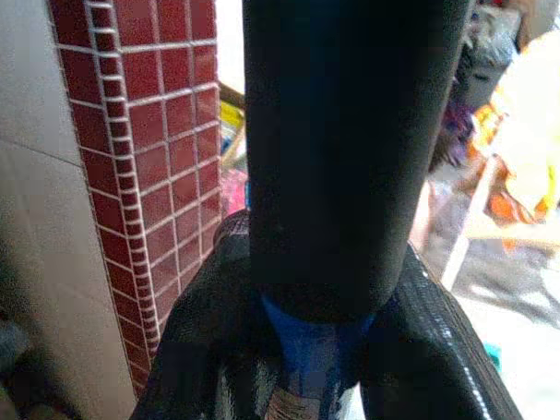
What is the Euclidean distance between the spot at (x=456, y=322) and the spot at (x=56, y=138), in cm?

49.4 centimetres

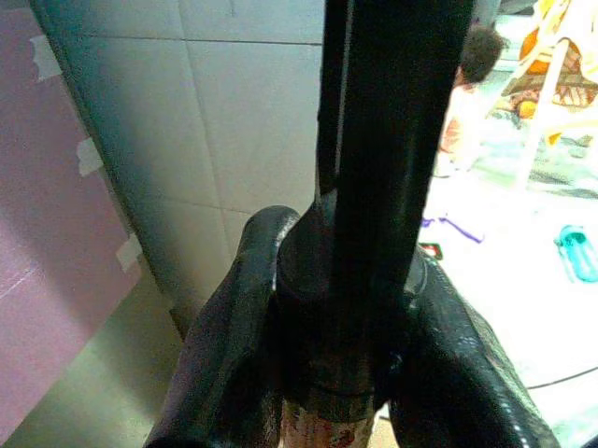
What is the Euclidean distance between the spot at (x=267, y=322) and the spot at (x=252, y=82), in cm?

40.5 centimetres

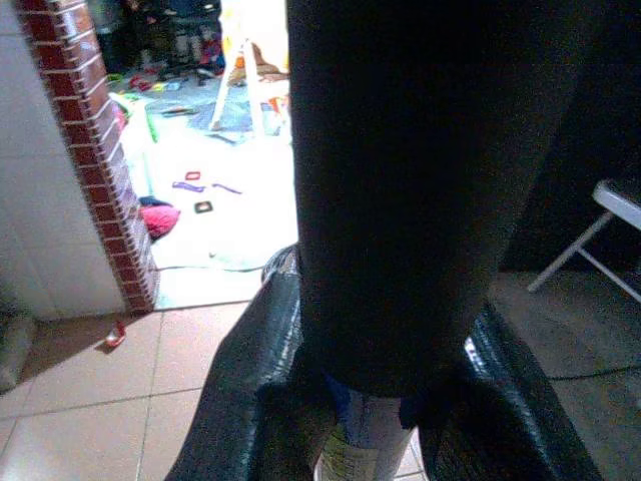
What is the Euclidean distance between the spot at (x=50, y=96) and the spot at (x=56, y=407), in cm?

69.3 centimetres

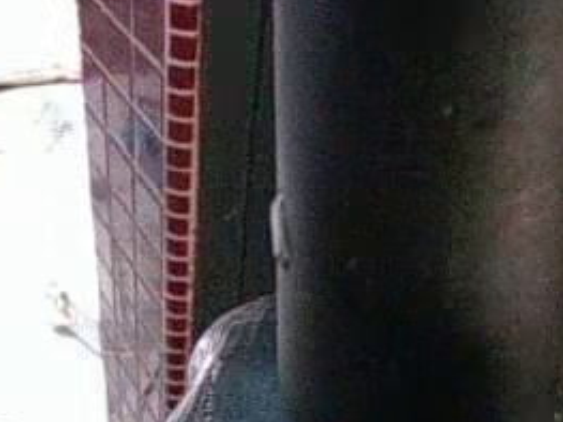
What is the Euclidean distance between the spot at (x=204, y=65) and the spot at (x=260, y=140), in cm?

7.3 centimetres

